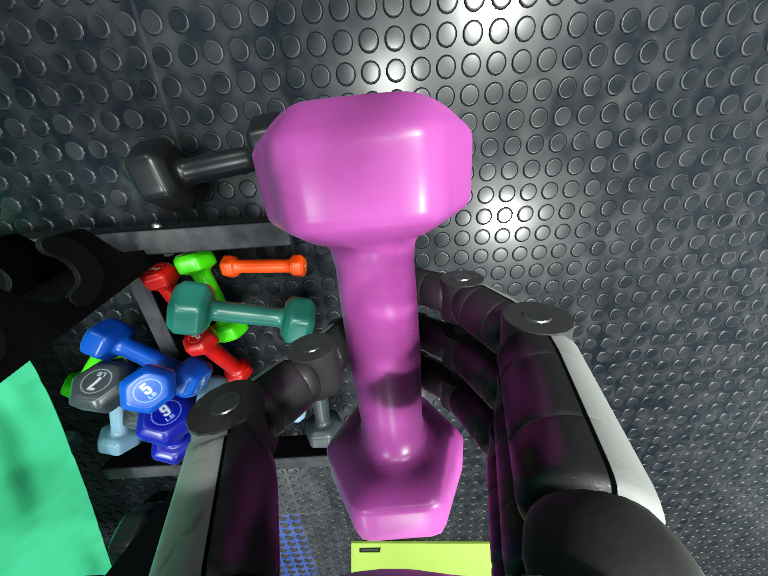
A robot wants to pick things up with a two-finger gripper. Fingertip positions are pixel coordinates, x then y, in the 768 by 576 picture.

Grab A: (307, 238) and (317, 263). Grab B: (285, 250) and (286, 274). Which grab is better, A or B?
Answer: B

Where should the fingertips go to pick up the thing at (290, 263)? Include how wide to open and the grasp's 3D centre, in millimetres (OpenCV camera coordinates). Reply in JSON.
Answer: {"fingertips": [[259, 245], [277, 279]], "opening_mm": 67, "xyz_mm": [-204, -44, 491]}

